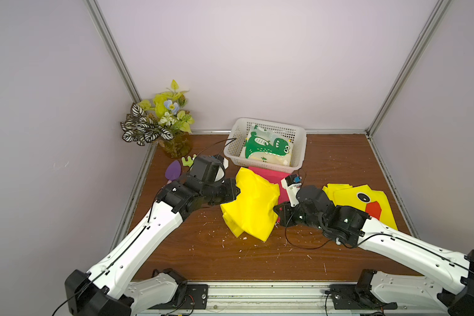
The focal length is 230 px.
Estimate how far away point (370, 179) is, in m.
1.044
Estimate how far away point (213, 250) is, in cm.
85.0
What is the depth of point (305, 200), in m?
0.552
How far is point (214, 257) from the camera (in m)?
0.830
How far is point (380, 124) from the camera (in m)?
1.186
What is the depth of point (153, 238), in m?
0.452
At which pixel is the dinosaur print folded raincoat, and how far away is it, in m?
(264, 144), 1.084 m
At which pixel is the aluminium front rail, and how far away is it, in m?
(227, 307), 0.736 m
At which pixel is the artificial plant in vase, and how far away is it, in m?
(166, 120), 0.962 m
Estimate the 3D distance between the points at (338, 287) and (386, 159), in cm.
70.8
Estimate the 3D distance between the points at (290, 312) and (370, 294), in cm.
25.4
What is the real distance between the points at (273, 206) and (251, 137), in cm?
43.7
